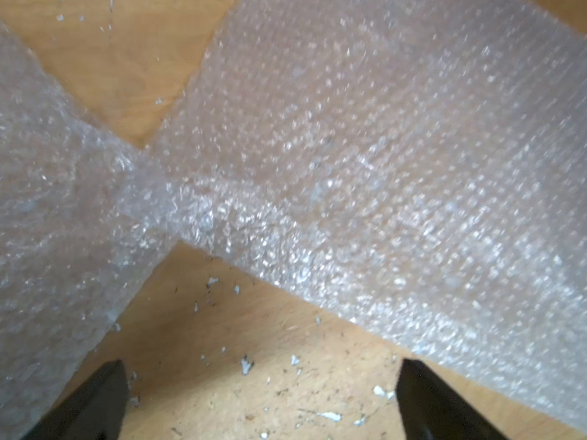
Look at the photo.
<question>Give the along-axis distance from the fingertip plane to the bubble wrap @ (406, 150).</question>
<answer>14cm</answer>
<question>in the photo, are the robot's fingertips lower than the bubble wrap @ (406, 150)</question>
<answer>Yes</answer>
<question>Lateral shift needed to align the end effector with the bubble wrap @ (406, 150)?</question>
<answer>Right by 11cm</answer>
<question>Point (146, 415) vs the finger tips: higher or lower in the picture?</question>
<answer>Lower</answer>
